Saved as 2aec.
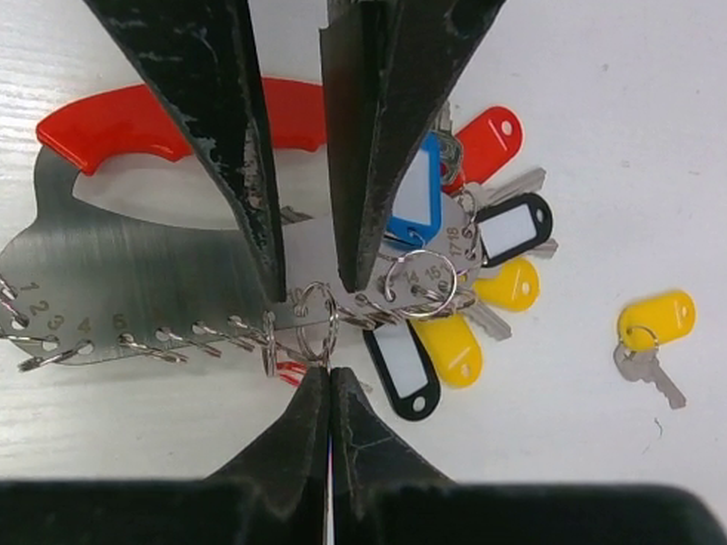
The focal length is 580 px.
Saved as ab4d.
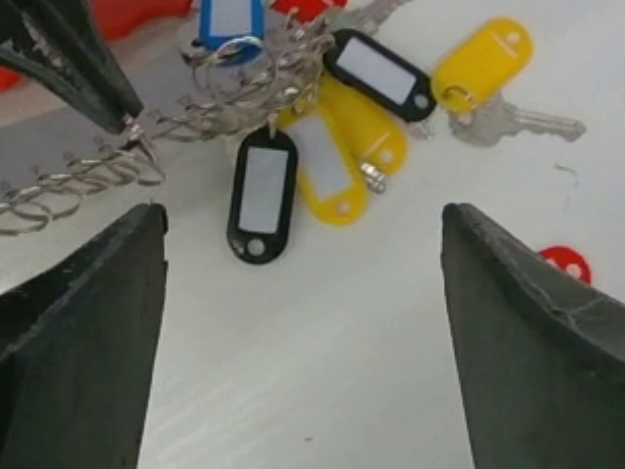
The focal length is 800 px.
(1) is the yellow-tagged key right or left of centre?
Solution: Right
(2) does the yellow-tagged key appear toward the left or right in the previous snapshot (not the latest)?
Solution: Right
